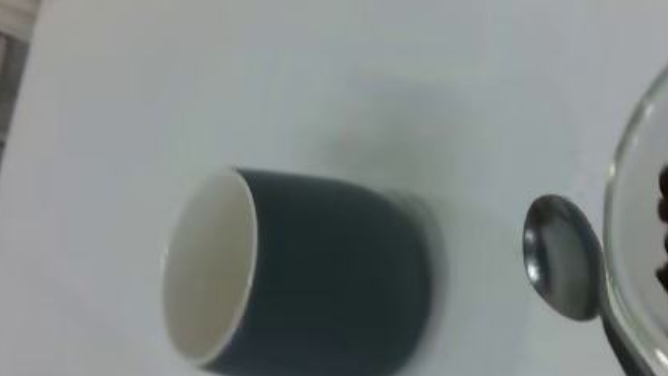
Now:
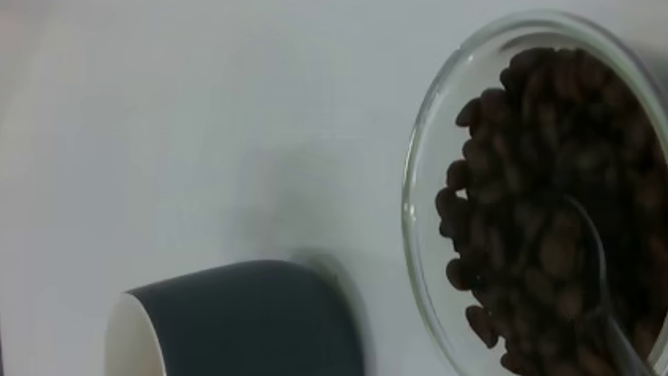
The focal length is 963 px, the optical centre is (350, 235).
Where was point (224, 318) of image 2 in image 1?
[320, 225]
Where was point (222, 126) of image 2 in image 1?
[339, 47]
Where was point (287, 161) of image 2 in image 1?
[406, 99]
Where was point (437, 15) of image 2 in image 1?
out of view
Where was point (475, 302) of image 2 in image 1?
[667, 267]
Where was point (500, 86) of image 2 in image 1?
out of view
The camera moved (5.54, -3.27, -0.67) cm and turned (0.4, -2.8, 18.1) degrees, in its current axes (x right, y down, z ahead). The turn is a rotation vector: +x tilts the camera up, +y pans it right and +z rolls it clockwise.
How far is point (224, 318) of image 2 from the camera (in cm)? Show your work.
In image 1: (320, 225)
Lens distortion: small
With the camera's turn undone = (320, 225) rotated by (-0.4, 2.8, -18.1) degrees = (366, 234)
Disparity in x = 366 - 224 = 142 px
Pixels from centre = 366 - 350 = 16 px
Depth = (focal length * move right - pixels from centre * move ahead) / disparity = (963 * 5.54 - 16 * (-0.67)) / 142 = (5335.02 - (-10.72)) / 142 = 5345.74 / 142 = 37.6 cm
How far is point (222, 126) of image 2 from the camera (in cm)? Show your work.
In image 1: (339, 47)
Lens distortion: small
With the camera's turn undone = (339, 47) rotated by (-0.4, 2.8, -18.1) degrees = (329, 59)
Disparity in x = 329 - 222 = 107 px
Pixels from centre = 329 - 350 = -21 px
Depth = (focal length * move right - pixels from centre * move ahead) / disparity = (963 * 5.54 - (-21) * (-0.67)) / 107 = (5335.02 - 14.07) / 107 = 5320.95 / 107 = 49.7 cm
